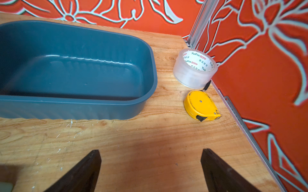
(1) Based on this wrist cam shot, is the yellow tape measure seen at (201, 105) left of where the TCP is now? Answer in JSON.
Solution: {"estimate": false}
(2) how much do we translate the arm in the plane perpendicular to the gripper's axis to target the tape roll seen at (195, 69)
Report lengths in mm. Answer in JSON. Count right and up as positive.
Solution: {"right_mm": 95, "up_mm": 26}
(3) What side-to-side motion aligns the claw with the dark blue box seen at (75, 72)? Report lengths in mm. Answer in JSON. Positive means right.
Solution: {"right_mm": -155}
(4) How far into the scene is the yellow tape measure seen at (201, 105), counting from the camera? Report lengths in mm. Answer in JSON.
Solution: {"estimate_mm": 208}
(5) From what the wrist cam shows, up or down to be dead-on the dark blue box seen at (75, 72)? Answer in JSON.
Solution: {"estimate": "up"}
